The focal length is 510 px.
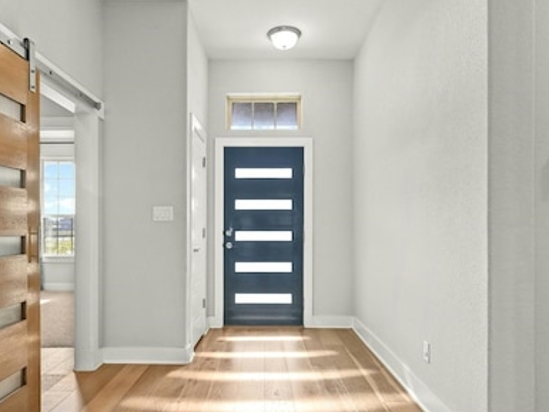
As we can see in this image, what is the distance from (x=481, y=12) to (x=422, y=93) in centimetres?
88

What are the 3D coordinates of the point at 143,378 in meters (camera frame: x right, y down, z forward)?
(-0.92, 1.22, 3.46)

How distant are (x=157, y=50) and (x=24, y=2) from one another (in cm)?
144

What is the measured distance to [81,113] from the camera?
3.82 meters

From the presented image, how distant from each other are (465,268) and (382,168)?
1.85 metres

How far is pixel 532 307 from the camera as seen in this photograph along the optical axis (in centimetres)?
214

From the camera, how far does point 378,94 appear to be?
14.3 ft

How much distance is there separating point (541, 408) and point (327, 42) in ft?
12.7

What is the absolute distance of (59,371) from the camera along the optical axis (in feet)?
11.9

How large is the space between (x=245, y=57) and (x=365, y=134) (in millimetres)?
1615

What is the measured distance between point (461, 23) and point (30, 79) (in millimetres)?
2177

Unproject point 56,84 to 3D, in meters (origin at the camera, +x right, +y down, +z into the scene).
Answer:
(-1.35, -0.75, 3.13)

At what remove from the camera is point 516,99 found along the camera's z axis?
2182mm

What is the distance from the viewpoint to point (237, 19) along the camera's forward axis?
4507 mm

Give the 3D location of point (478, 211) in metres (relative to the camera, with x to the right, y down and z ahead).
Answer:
(0.90, 0.03, 2.27)

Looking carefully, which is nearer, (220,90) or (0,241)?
(0,241)

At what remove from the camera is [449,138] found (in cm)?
267

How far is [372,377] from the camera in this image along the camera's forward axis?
11.8 ft

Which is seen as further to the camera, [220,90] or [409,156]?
[220,90]

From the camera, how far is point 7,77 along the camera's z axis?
7.82ft

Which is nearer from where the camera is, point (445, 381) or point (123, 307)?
point (445, 381)

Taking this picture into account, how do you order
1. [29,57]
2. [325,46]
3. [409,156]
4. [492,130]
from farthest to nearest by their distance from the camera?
[325,46], [409,156], [29,57], [492,130]

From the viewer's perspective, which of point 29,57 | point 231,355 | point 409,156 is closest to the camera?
point 29,57
